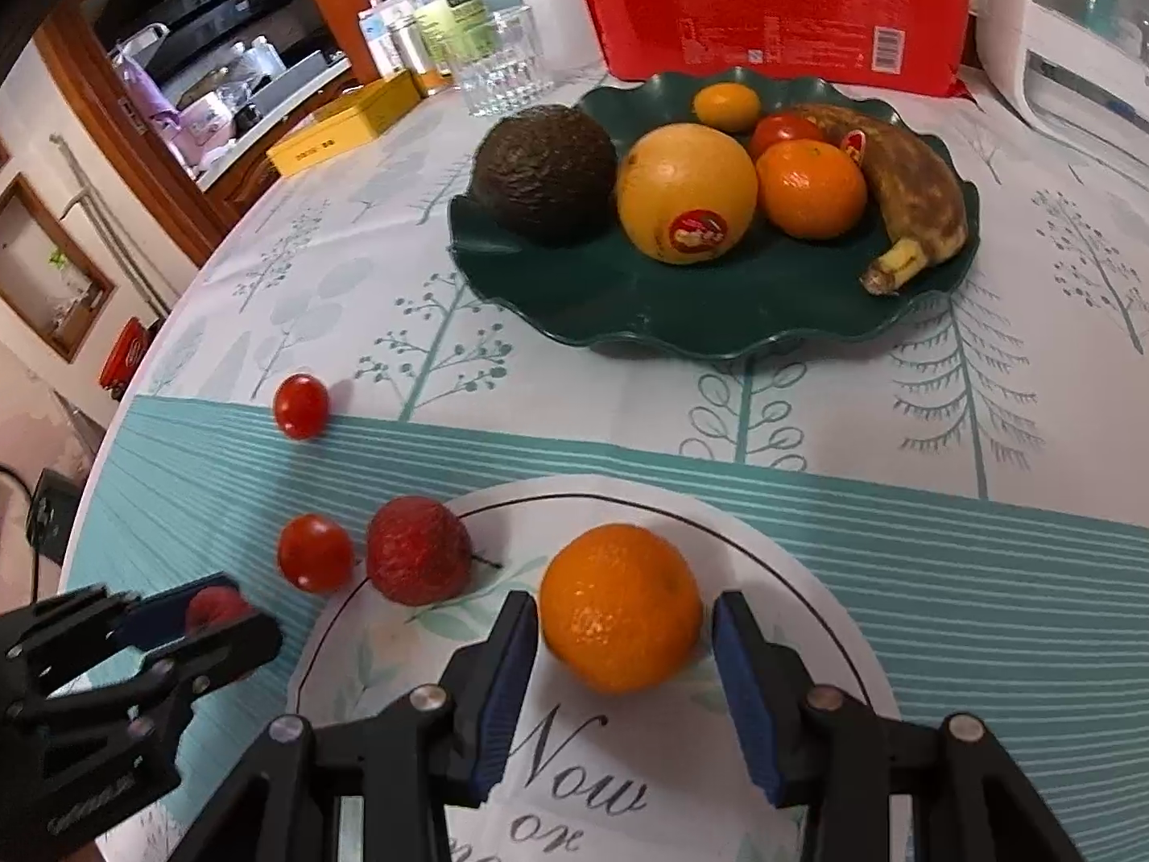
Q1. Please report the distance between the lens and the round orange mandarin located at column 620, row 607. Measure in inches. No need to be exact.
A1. Roughly 4 in.

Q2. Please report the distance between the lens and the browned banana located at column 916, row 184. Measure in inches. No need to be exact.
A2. Roughly 5 in.

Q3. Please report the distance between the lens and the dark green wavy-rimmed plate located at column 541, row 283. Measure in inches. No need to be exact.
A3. Roughly 7 in.

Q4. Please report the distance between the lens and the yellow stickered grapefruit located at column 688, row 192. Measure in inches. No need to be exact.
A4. Roughly 6 in.

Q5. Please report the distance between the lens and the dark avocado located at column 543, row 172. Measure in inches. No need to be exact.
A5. Roughly 6 in.

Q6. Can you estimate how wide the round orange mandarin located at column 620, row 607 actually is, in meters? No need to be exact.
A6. Roughly 0.04 m.

